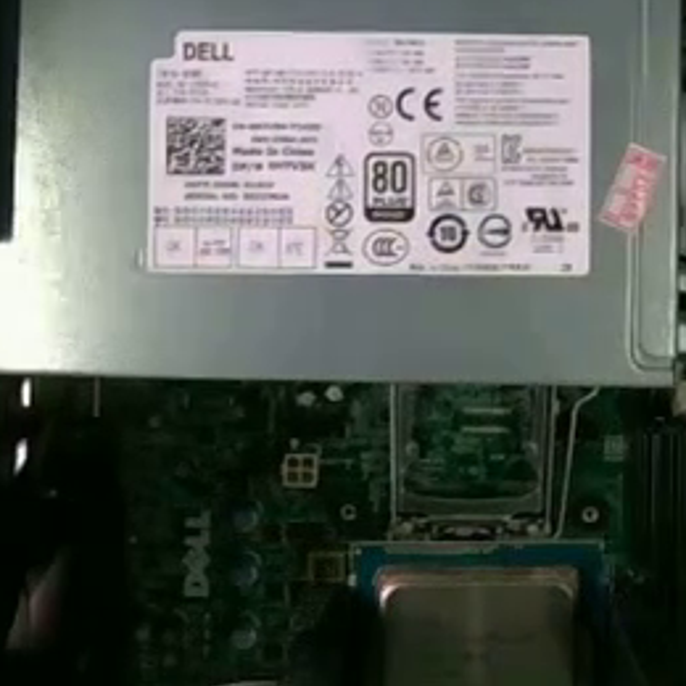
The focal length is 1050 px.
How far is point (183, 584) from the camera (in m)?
0.321
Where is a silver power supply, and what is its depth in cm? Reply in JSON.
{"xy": [339, 191], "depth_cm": 18.4}
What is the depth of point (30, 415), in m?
0.282
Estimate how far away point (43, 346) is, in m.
0.182
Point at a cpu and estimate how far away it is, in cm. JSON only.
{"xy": [478, 668], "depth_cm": 15.0}
